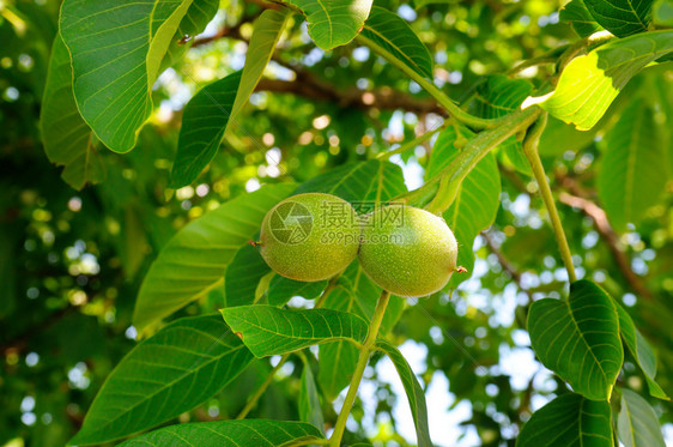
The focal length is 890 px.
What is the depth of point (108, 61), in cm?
33.1
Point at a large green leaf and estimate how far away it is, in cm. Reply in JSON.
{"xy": [202, 254], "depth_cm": 45.4}
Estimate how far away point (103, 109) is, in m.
0.335
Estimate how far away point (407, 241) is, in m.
0.348
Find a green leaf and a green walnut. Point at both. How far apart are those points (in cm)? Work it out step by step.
Green leaf: at (230, 434), depth ≈ 34.0 cm
Green walnut: at (310, 236), depth ≈ 35.2 cm
Difference in the image plane ≈ 8.1 cm
Depth difference = 35.2 − 34.0 = 1.2 cm
Distance = √(difference in the image plane² + depth difference²) = √(8.1² + 1.2²) = 8.2 cm
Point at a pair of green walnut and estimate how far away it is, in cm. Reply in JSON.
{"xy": [371, 239], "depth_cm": 35.6}
